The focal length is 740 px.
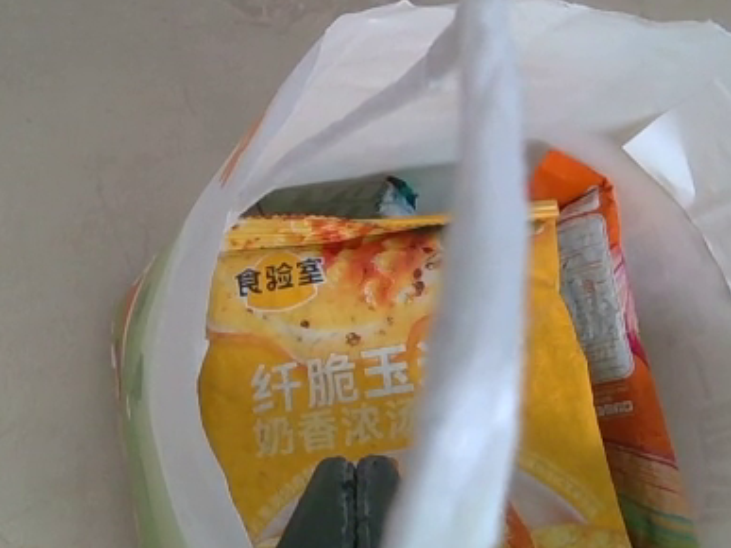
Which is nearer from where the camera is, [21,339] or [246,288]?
[246,288]

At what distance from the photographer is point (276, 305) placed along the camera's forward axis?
0.252 meters

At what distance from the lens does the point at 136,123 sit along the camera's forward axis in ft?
1.338

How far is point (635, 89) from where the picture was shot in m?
0.236

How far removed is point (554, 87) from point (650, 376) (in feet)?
0.337

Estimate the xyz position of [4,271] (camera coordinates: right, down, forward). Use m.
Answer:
(-0.180, -0.001, 0.362)

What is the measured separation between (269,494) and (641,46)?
0.583 feet

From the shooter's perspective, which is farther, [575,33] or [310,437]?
[310,437]

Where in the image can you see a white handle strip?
(476,263)

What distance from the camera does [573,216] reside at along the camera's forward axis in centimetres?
26.7

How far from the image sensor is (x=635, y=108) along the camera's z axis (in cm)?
24.5

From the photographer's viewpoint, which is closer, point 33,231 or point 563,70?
point 563,70

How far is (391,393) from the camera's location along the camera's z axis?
24.3cm

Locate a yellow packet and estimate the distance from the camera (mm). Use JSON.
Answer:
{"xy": [354, 393], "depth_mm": 245}

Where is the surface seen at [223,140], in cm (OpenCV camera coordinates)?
(-8.3, -7.8, 42.4)

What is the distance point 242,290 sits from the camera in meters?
0.255

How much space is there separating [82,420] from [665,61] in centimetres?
29.8

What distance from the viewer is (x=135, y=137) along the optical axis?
1.330 feet

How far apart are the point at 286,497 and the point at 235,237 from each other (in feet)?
0.290
